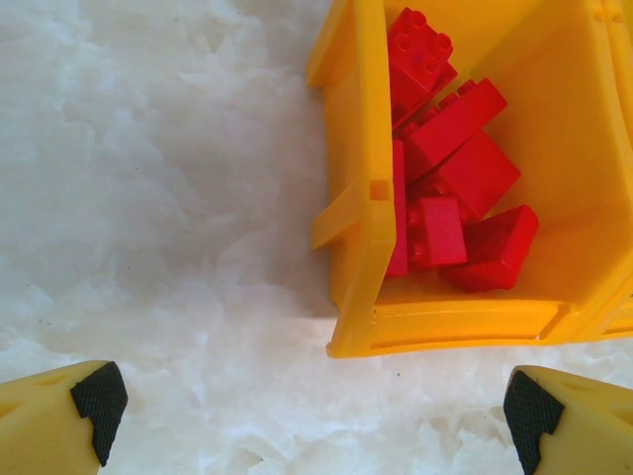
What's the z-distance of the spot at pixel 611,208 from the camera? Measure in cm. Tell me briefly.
In camera coordinates, the spot at pixel 611,208 has a depth of 15.8 centimetres.
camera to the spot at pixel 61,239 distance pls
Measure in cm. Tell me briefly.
The depth of the spot at pixel 61,239 is 16.9 centimetres.
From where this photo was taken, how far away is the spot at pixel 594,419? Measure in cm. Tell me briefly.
The camera sees the spot at pixel 594,419 at a depth of 6.6 centimetres.
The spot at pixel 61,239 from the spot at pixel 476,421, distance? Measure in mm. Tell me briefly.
The distance from the spot at pixel 61,239 to the spot at pixel 476,421 is 219 millimetres.
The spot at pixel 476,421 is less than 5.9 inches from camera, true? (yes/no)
No
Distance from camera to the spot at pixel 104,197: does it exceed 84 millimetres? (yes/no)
Yes
